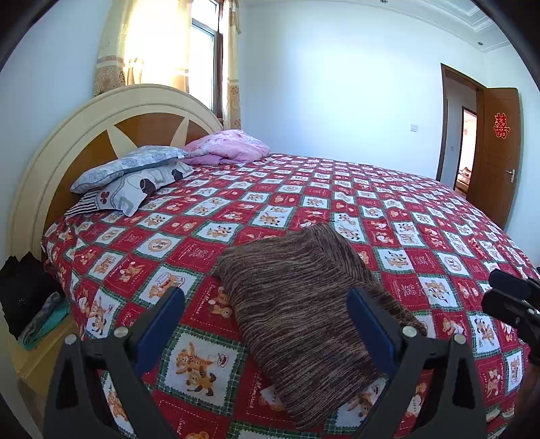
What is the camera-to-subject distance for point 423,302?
24.3 centimetres

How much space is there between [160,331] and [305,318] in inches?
6.50

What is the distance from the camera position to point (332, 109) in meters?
1.94

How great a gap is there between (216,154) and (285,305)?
110.8 cm

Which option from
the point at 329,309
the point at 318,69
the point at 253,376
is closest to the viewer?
the point at 253,376

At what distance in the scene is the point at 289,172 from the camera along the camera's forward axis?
3.213 ft

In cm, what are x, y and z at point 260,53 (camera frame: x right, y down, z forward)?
(-3.8, -211.5, 180.3)

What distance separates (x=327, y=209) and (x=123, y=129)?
1.02 m

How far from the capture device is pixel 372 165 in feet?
4.31

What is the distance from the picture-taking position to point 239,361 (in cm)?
18.8

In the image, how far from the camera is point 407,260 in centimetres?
34.8

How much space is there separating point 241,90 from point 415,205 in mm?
2331

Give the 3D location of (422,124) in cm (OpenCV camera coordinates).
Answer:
(186.9, -124.2, 164.7)

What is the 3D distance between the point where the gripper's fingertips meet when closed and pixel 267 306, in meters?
0.10

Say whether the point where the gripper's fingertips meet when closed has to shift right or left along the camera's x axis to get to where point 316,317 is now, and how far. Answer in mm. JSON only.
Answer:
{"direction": "right", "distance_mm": 58}

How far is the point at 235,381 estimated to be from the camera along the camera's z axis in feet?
0.56

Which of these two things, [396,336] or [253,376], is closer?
[396,336]

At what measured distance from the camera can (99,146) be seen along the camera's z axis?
678 mm

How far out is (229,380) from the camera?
0.557 ft

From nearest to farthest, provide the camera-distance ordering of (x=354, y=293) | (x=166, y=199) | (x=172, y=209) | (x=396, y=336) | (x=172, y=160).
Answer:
(x=396, y=336), (x=354, y=293), (x=172, y=209), (x=166, y=199), (x=172, y=160)

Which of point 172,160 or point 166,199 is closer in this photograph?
point 166,199

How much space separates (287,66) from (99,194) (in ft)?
7.70

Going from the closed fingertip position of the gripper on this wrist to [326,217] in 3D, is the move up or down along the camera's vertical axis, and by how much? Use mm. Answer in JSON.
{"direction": "up", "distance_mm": 66}

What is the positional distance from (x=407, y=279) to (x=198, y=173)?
37.06 inches

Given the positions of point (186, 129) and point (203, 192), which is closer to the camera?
point (203, 192)

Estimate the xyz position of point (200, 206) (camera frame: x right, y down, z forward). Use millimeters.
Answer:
(-177, -66, 562)

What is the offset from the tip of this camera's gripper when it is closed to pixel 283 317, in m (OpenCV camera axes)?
(0.021, 0.057, 0.071)
